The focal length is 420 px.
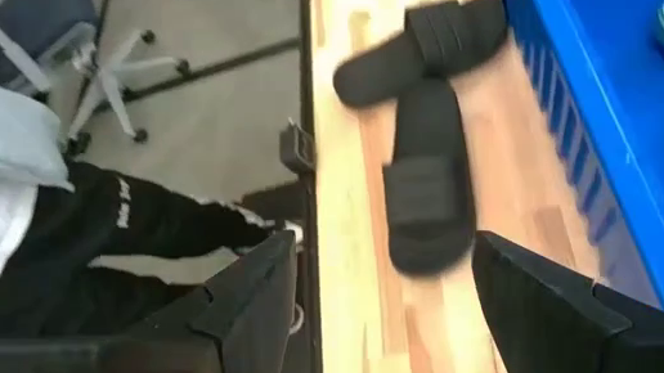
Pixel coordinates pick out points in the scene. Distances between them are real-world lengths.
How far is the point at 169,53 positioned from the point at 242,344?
93.04 inches

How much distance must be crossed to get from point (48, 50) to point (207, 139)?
630 millimetres

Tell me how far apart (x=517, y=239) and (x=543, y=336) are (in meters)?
0.383

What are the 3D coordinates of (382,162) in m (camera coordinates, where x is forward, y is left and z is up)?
(0.516, -0.064, 0.030)

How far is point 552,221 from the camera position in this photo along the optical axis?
416mm

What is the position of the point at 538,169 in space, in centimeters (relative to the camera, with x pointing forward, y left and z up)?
(44.1, -22.4, 1.9)

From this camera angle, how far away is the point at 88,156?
2.095 m

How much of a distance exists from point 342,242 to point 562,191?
0.248 metres

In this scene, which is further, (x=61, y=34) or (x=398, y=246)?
(x=61, y=34)

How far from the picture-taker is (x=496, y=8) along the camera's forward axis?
50.8 cm

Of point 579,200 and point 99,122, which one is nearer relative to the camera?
point 579,200

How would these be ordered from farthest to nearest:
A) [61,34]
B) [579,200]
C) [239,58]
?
[239,58], [61,34], [579,200]

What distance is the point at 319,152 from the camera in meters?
0.559

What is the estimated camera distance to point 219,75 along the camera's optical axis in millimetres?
1956

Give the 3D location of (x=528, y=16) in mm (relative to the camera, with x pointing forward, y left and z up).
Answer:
(364, -178, 155)

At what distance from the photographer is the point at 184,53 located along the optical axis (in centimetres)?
211.7

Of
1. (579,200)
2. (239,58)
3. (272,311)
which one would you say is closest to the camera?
(272,311)

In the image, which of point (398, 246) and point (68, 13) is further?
point (68, 13)

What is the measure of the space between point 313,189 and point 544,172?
27.4cm

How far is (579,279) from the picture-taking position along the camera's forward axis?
0.075 metres

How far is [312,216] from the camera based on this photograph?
20.74 inches

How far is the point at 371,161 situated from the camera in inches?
20.64

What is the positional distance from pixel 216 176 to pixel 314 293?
1.326m
